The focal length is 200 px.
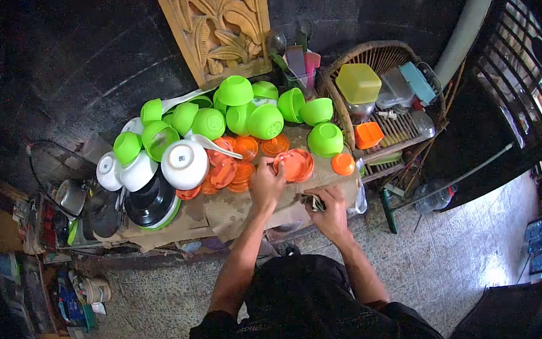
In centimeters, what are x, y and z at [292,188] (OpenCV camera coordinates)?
(5.9, 5.3, 52.7)

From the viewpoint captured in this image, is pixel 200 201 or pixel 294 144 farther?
pixel 294 144

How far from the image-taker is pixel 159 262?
132.0cm

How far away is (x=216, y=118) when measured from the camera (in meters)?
0.54

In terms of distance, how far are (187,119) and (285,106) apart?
0.29 m

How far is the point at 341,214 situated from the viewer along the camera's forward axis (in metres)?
0.42

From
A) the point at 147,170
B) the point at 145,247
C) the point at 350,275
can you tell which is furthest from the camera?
the point at 145,247

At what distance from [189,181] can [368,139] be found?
0.56 m

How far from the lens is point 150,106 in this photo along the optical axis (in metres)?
0.52

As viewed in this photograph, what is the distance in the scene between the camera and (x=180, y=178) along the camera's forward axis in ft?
1.67

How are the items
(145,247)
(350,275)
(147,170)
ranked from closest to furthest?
(350,275) → (147,170) → (145,247)

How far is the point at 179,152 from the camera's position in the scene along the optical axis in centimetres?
49.8

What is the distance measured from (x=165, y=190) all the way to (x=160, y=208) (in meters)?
0.06

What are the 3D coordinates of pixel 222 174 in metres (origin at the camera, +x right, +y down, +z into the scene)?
(-0.138, 0.014, 0.541)

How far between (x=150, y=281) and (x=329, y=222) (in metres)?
1.72

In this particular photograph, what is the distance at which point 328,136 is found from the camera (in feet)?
1.75

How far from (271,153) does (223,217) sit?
0.23 metres

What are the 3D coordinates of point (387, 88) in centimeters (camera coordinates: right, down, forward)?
(46.5, -32.7, 63.2)

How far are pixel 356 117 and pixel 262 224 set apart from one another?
510 millimetres

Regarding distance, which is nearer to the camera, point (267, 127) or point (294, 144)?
point (267, 127)

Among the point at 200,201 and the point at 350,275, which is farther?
the point at 200,201

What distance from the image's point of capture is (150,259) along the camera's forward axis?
1310 millimetres

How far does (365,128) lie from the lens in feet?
1.94
